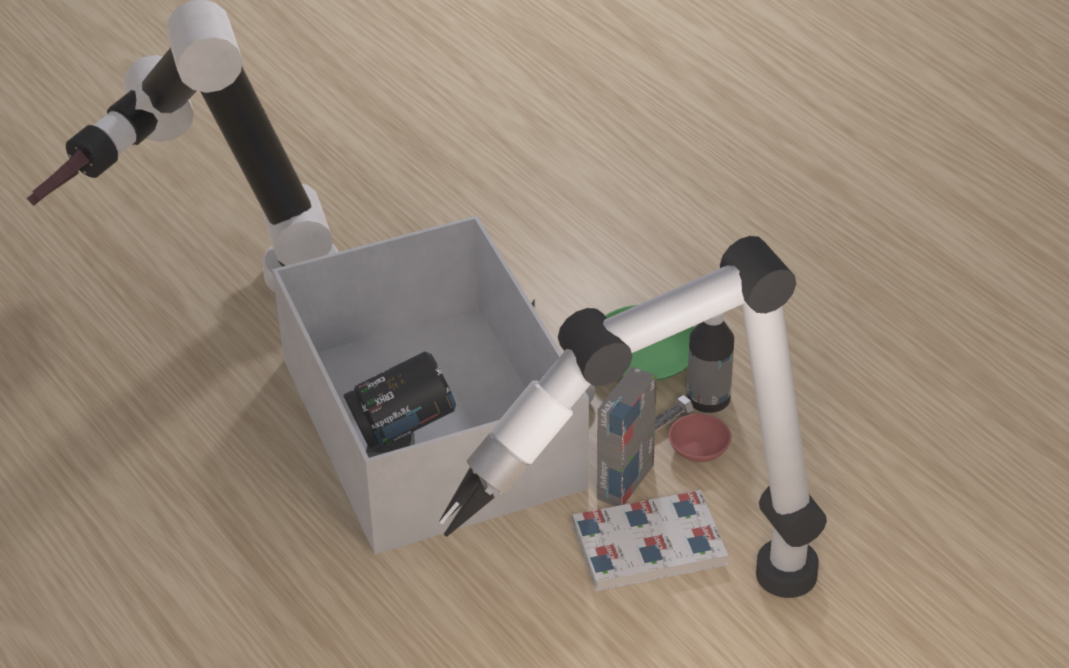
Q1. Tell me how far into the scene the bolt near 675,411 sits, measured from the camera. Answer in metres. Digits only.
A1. 2.91

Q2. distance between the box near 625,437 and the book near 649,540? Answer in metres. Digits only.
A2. 0.14

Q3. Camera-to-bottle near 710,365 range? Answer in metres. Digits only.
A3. 2.87

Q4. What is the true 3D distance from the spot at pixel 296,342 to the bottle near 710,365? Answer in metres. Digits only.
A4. 0.56

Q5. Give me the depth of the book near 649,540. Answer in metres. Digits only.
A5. 2.73

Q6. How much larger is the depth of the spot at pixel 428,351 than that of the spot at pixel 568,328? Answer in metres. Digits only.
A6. 0.71

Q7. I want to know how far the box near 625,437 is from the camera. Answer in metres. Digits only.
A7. 2.72

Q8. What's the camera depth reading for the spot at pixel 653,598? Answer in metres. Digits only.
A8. 2.68

